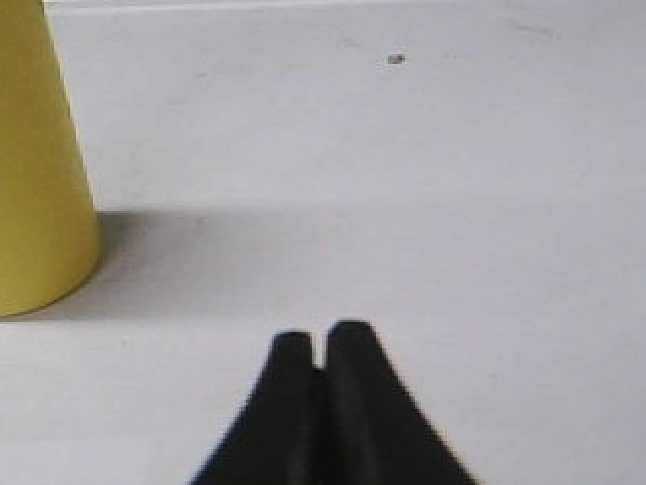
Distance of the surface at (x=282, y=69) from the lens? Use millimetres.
498 mm
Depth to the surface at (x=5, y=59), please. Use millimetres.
306 mm
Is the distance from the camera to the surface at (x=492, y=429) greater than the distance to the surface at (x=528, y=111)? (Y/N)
N
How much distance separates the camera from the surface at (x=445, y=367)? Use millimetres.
332 mm
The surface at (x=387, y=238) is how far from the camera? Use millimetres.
386 mm
